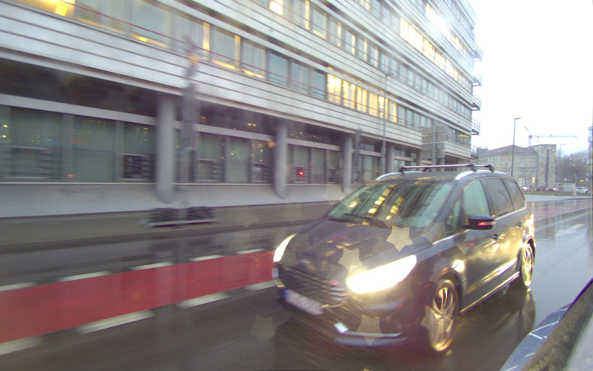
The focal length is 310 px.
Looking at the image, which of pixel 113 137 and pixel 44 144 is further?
pixel 113 137

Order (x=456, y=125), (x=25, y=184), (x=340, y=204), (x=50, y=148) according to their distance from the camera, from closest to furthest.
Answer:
(x=340, y=204) → (x=25, y=184) → (x=50, y=148) → (x=456, y=125)

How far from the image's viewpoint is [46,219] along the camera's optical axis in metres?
9.04

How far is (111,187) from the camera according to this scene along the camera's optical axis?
422 inches

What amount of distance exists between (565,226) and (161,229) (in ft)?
46.6

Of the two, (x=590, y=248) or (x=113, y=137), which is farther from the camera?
(x=113, y=137)

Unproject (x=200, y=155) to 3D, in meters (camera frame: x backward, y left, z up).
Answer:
(-13.61, 4.09, 1.14)

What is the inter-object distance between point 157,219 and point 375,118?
1626cm

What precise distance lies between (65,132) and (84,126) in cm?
61

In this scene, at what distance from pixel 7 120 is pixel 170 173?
15.9ft

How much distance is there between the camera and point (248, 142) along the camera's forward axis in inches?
612

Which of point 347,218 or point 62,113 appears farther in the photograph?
point 62,113

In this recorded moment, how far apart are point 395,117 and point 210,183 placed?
16.6 m

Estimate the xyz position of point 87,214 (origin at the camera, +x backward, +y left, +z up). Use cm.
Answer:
(-972, 650, -98)

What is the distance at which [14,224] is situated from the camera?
835 centimetres

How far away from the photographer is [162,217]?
9.02 m

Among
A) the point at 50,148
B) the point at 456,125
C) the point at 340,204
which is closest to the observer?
the point at 340,204

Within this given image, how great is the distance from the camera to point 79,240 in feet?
24.0

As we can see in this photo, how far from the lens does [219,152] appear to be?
1429 centimetres

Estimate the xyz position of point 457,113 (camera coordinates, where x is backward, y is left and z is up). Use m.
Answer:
(-33.76, -18.20, 7.25)

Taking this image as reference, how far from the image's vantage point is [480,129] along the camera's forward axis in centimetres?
4111

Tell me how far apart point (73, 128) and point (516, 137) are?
39483 millimetres

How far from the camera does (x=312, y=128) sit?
18529 mm
